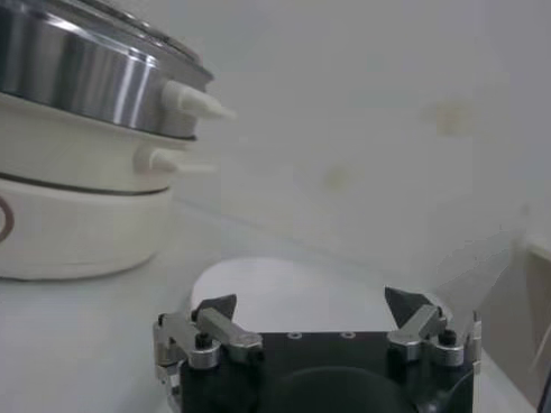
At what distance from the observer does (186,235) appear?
561 mm

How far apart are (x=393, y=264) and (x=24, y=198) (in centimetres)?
61.9

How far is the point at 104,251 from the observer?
1.142 feet

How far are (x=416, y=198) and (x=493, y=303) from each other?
0.277 m

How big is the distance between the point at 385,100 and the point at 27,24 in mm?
564

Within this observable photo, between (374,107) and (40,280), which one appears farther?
(374,107)

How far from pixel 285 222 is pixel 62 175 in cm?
46.2

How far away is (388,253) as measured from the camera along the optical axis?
72.0cm

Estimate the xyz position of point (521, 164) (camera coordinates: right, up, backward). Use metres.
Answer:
(0.472, 0.081, -0.681)

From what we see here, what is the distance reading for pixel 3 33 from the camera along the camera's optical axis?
10.01 inches

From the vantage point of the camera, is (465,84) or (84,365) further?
(465,84)

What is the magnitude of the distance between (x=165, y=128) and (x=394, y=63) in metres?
0.487

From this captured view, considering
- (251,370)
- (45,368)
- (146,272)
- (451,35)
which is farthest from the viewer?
(451,35)

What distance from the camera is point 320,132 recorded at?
692 millimetres

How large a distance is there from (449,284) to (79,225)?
26.43 inches

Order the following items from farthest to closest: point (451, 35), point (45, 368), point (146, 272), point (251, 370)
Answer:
point (451, 35) → point (146, 272) → point (45, 368) → point (251, 370)

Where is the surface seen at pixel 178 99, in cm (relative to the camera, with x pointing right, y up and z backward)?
(-8.3, 9.3, -32.7)

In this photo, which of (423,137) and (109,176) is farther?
(423,137)

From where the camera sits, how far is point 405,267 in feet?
2.371

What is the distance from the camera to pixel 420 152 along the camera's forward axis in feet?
2.252

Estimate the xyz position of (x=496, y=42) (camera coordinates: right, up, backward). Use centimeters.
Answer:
(40.3, 29.9, -65.2)

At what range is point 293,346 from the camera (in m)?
0.158

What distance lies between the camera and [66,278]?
33.4 centimetres
